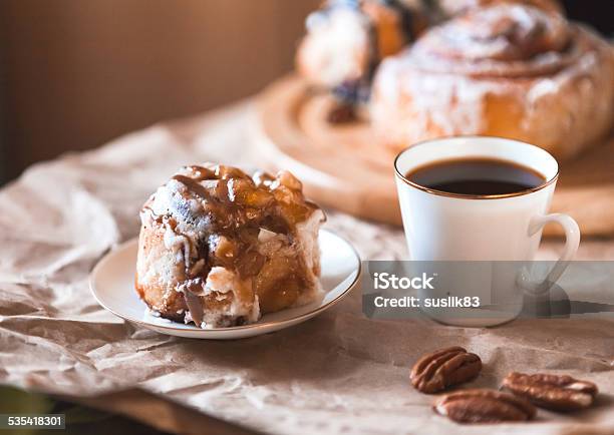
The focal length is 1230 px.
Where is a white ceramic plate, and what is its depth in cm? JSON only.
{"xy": [133, 310], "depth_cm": 48.6}
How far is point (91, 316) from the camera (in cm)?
51.0
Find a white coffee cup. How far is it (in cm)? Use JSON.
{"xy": [483, 216], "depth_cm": 47.8}
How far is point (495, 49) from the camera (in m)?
0.610
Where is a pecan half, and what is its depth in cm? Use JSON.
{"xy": [484, 407], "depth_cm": 43.3}
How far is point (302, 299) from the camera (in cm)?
48.7
